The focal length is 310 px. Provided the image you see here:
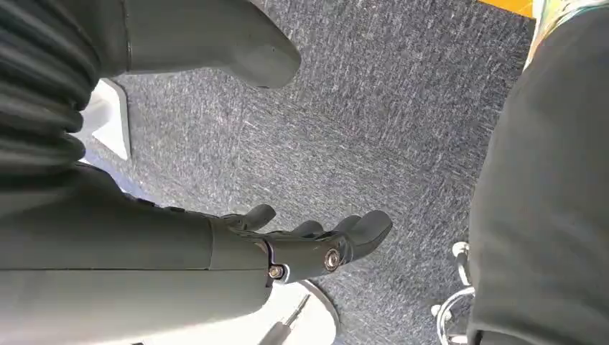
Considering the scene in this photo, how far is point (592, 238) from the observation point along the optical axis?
0.527 ft

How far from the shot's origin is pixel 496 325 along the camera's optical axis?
0.547ft

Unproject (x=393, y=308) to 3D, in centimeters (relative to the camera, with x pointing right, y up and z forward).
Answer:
(23.2, -35.1, 81.1)

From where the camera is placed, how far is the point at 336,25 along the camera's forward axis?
582 mm

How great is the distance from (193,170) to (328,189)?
495mm

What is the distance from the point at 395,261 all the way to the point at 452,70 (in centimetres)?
44.7

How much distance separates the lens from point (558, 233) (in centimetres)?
17.2

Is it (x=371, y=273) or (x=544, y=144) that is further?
(x=371, y=273)

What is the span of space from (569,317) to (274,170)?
714mm

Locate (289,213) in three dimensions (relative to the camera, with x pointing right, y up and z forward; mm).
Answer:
(-42, -106, 862)

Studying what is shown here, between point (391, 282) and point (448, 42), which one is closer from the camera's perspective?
point (448, 42)

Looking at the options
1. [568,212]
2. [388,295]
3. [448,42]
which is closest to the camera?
[568,212]

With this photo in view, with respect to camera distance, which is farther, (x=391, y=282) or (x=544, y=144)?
(x=391, y=282)

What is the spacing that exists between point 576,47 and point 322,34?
1.397 feet

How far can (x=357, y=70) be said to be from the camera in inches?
23.53

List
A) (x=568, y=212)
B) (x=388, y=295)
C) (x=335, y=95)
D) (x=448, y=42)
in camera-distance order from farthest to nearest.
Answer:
1. (x=388, y=295)
2. (x=335, y=95)
3. (x=448, y=42)
4. (x=568, y=212)

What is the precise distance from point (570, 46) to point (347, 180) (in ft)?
1.588

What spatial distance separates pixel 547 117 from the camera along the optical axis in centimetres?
22.4

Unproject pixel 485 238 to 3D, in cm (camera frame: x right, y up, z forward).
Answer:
(12.1, -4.2, 20.6)

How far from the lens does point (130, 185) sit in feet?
4.241

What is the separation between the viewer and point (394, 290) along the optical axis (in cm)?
78.2

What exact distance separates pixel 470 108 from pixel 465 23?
134 millimetres

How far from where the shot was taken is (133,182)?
1.268 m
